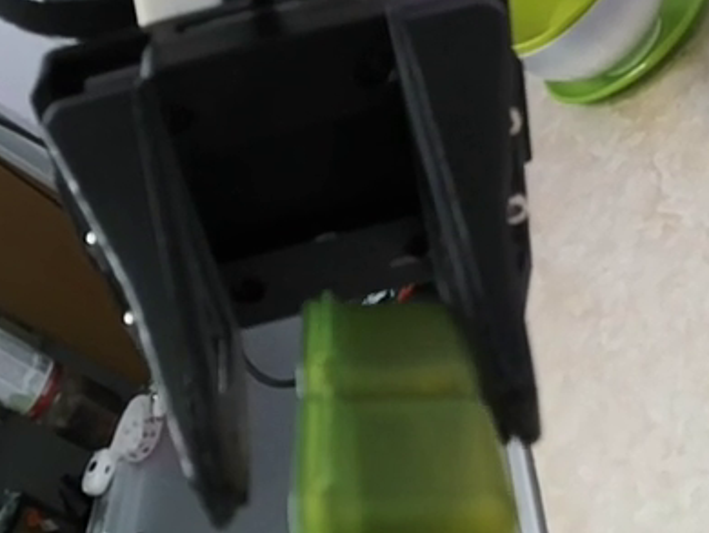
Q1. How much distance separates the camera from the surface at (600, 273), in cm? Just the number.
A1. 49.1

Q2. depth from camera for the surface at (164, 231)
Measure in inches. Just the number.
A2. 5.8

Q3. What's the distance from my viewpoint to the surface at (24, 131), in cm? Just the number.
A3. 82.9

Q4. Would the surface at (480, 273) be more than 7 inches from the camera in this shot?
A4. No

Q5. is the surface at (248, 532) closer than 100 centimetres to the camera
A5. Yes

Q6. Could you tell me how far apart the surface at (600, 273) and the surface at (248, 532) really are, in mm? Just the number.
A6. 333

